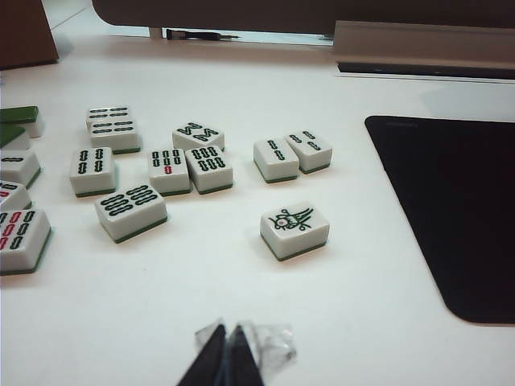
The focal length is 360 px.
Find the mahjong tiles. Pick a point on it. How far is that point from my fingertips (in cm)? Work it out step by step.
Where the fingertips would meet: pixel (228, 340), depth: about 9.5 cm
Mahjong tiles: pixel (294, 229), depth: about 26.3 cm
Ahead = object depth - fingertip depth = 26.3 - 9.5 = 16.8 cm
Right of the fingertips: about 3.1 cm
Down from the fingertips: about -1.2 cm
Straight-line distance = sqrt(ahead^2 + right^2 + down^2) = sqrt(16.8^2 + 3.1^2 + (-1.2)^2) = 17.1 cm
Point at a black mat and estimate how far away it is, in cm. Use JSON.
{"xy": [450, 210], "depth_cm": 31.9}
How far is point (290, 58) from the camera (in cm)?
62.7
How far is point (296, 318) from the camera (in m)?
0.23
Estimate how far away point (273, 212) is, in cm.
27.7
